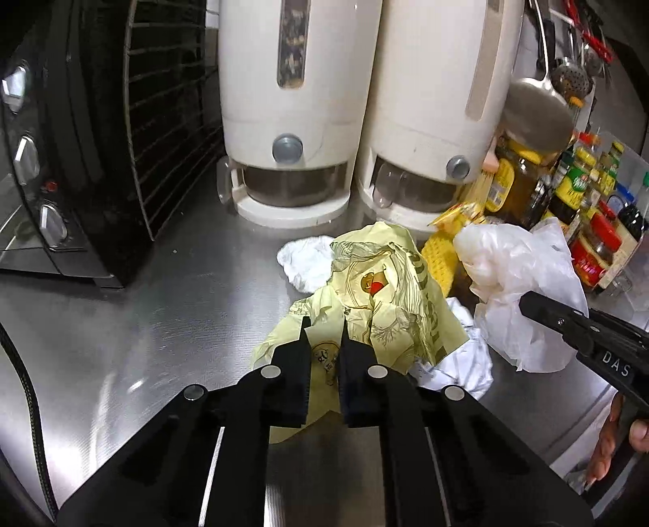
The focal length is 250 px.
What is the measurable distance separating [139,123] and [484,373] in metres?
0.347

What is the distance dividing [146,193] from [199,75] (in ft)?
0.687

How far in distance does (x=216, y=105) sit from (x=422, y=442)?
51.9 cm

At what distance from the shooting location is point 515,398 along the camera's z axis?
143 mm

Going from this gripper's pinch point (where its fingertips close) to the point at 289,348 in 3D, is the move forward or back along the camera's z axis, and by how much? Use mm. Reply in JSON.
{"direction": "back", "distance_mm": 39}

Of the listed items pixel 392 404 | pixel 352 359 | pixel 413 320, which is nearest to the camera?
pixel 392 404

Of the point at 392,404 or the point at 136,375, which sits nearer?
the point at 392,404

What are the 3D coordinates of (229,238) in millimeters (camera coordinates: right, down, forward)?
(-103, -25, 253)

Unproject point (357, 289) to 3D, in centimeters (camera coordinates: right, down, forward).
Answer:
(1.8, 1.6, 13.9)

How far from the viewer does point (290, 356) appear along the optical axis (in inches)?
3.47

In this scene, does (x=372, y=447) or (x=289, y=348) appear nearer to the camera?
(x=289, y=348)

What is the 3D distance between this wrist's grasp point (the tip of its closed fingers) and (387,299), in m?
0.037

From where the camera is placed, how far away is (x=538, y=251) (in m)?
0.121

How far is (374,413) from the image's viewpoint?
0.064 metres

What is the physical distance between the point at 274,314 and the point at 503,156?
1.224 ft

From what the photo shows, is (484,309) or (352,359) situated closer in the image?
(352,359)

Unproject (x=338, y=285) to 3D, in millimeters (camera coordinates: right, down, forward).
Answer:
(8, 13, 139)

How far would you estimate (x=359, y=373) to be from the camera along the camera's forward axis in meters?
0.079

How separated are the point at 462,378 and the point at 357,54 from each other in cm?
26.7

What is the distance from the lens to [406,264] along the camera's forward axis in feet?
0.438

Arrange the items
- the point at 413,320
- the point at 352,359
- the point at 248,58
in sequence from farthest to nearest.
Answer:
the point at 248,58
the point at 413,320
the point at 352,359

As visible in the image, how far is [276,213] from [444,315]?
0.207 meters

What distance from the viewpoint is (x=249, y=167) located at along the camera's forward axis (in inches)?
9.65

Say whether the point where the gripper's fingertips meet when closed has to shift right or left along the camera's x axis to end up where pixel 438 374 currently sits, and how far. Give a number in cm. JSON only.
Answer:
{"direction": "right", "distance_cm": 7.1}

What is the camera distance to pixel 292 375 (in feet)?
0.257

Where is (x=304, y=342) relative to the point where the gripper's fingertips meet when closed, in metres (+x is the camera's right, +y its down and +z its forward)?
(-0.008, -0.003, -0.035)

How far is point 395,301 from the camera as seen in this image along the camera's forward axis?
0.437 ft
